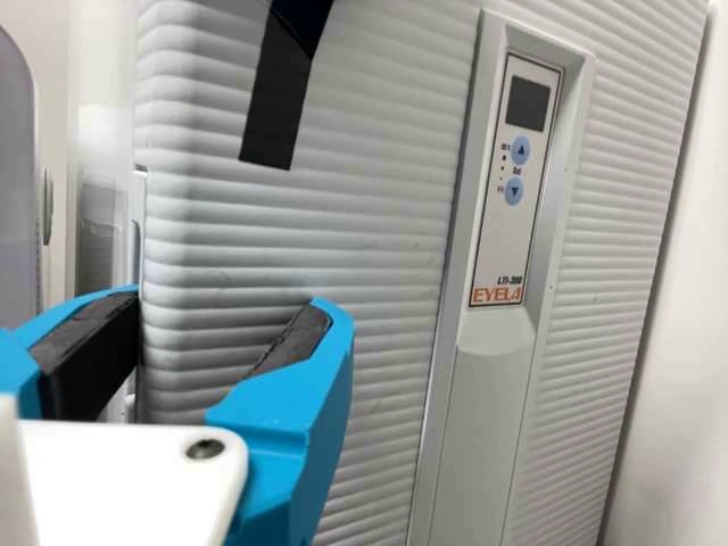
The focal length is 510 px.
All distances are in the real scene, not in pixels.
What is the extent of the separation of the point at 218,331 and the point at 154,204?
0.050 m

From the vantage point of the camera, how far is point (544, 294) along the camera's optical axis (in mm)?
281

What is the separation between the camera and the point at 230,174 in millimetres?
179

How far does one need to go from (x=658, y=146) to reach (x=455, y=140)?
0.510 feet

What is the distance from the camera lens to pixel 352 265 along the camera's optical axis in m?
0.214

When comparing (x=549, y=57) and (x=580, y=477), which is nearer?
(x=549, y=57)

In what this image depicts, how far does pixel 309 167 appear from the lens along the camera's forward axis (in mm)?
195

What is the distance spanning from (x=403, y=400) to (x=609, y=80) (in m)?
0.201

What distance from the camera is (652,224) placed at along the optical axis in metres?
0.322

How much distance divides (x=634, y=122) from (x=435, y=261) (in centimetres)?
15.3

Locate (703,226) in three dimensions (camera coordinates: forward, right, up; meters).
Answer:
(0.338, 0.222, 0.030)

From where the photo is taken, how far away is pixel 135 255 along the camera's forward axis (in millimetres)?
182

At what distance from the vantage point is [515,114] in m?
0.249

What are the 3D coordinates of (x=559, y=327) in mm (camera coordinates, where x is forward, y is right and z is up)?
(297, 113, -32)

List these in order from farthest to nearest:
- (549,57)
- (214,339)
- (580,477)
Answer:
(580,477)
(549,57)
(214,339)

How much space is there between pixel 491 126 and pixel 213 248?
0.466 feet

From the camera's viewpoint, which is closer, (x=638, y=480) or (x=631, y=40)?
(x=631, y=40)

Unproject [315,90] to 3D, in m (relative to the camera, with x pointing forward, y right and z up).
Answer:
(0.189, -0.018, 0.067)

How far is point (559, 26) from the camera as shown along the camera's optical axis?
0.249 meters

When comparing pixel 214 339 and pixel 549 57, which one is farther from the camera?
pixel 549 57

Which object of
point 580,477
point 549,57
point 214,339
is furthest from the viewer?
point 580,477

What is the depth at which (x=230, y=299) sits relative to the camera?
18.8 cm

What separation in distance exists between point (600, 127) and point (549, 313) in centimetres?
10.4
